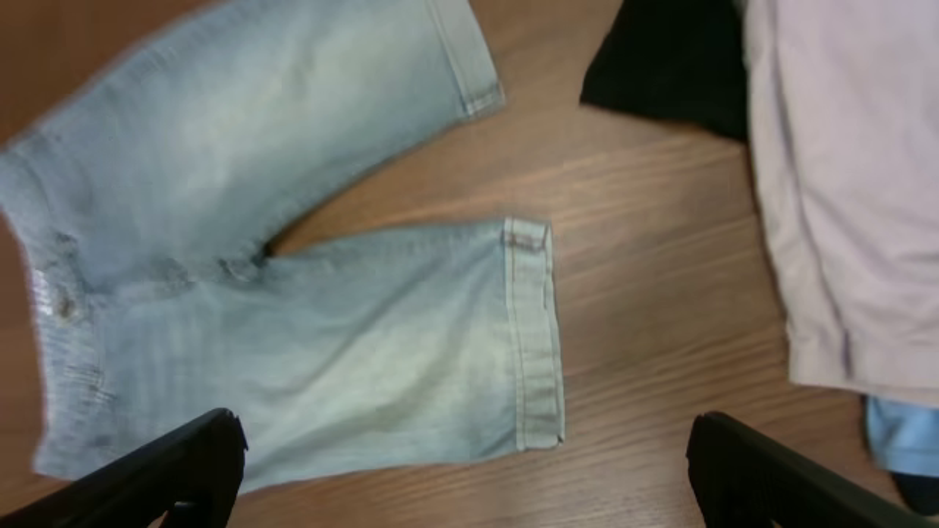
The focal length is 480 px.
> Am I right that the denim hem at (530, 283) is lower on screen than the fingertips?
no
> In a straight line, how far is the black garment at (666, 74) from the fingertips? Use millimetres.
353
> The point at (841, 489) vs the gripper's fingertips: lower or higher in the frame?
lower
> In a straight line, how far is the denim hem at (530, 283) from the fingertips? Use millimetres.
300
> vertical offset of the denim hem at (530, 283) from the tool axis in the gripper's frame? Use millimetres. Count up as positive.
-107
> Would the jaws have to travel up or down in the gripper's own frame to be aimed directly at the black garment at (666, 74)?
up
